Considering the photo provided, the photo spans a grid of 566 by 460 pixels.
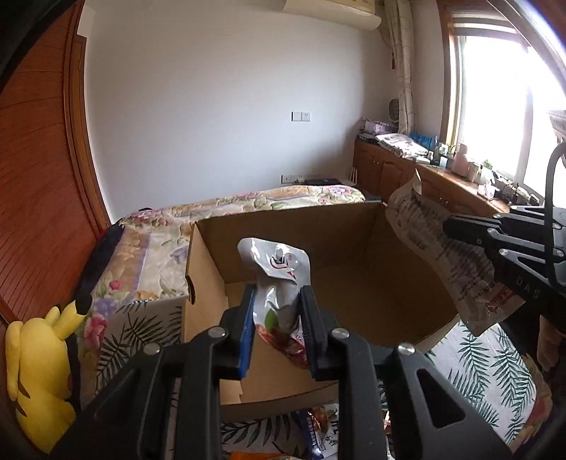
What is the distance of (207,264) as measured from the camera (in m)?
0.285

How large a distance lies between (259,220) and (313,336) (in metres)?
0.244

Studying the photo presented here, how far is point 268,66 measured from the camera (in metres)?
1.417

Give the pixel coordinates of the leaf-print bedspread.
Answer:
(495, 368)

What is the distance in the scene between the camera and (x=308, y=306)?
9.5cm

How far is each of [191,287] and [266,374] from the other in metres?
0.141

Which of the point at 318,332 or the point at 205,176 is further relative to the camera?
the point at 205,176

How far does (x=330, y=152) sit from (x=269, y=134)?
2.112 ft

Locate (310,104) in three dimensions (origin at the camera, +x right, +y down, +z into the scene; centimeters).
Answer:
(26.1, -117.7, 170.0)

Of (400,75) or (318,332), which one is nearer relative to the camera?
(318,332)

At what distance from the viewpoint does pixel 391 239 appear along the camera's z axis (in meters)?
0.329

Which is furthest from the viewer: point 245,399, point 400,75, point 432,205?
point 400,75

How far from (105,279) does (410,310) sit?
0.855m

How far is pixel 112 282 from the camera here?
559 mm

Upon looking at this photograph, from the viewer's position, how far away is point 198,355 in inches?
2.39

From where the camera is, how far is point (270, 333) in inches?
4.10

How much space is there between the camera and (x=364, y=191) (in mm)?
1965

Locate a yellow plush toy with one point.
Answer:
(39, 371)

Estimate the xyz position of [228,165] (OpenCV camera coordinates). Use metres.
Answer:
(-0.469, -0.622, 1.838)
